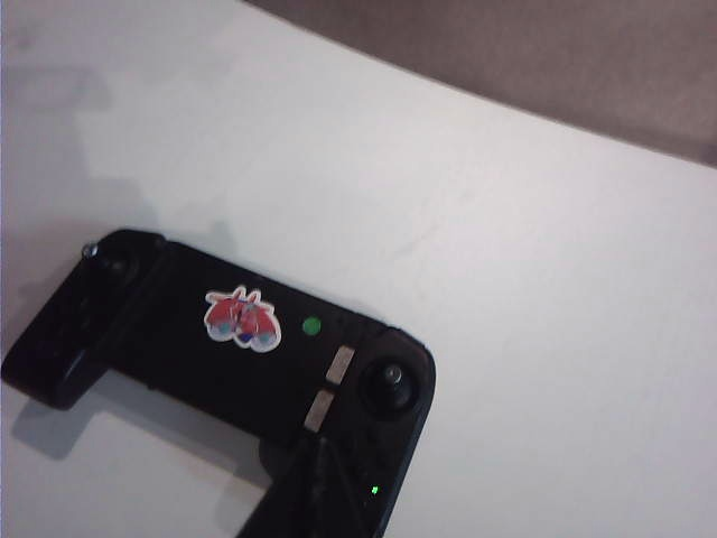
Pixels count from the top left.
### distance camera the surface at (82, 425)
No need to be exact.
30 cm

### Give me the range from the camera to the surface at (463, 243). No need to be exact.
31 cm

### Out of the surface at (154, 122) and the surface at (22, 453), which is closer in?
the surface at (22, 453)

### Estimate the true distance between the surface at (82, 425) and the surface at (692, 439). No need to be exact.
33 cm

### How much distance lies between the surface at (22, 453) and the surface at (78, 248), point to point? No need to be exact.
13 cm

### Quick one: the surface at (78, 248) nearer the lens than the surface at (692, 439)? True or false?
false

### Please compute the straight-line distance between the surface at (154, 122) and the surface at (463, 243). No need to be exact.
24 cm

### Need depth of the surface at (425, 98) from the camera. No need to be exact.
35 cm

